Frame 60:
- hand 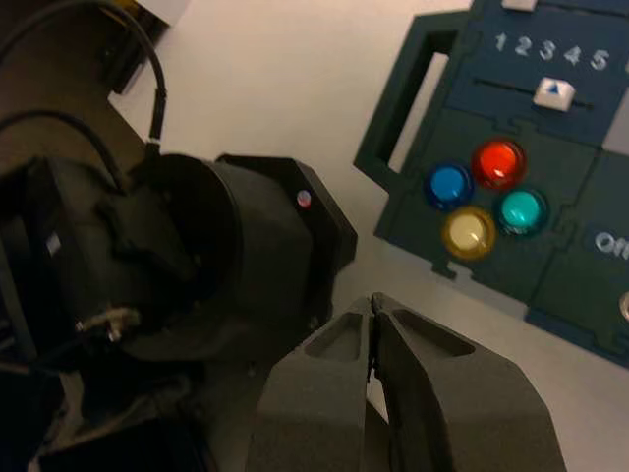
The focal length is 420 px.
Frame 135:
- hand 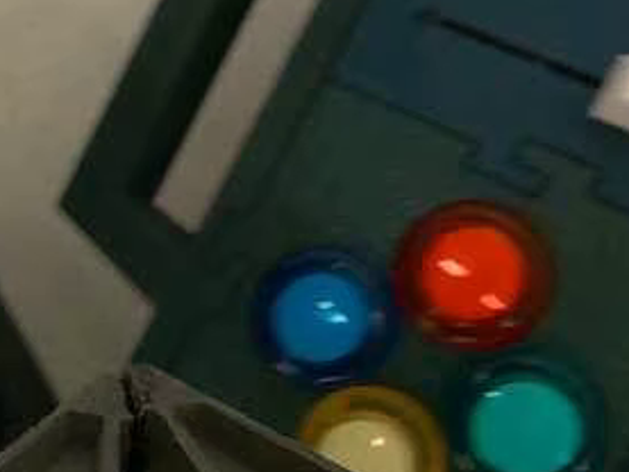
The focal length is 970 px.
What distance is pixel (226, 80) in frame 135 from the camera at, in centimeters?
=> 29.9
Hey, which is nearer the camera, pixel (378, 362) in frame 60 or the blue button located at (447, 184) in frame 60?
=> pixel (378, 362) in frame 60
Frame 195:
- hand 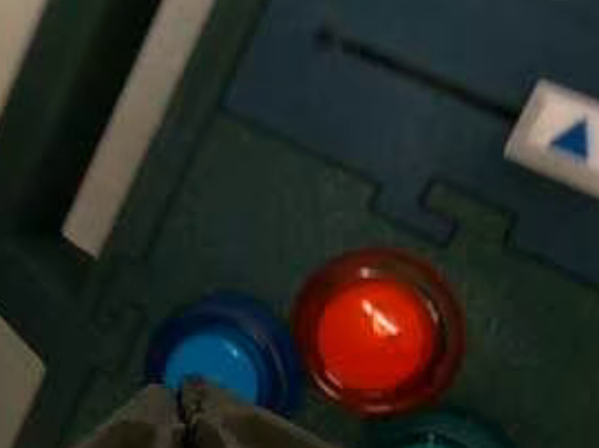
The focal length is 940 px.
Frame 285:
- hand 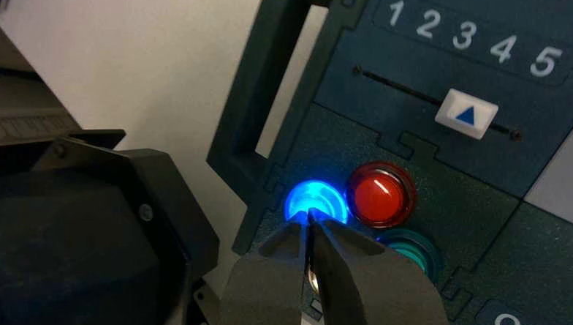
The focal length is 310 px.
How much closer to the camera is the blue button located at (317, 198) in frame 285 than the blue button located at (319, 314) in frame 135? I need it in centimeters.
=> 7.0
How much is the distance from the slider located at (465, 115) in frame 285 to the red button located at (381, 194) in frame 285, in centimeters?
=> 4.7
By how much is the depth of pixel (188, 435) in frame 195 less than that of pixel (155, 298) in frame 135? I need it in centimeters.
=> 11.6
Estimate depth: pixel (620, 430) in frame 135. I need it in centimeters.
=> 22.1
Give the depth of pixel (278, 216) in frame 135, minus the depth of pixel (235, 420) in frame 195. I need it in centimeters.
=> 11.8
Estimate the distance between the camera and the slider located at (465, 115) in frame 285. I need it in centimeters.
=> 11.5
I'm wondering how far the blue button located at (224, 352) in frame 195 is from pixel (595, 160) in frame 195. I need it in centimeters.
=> 7.6
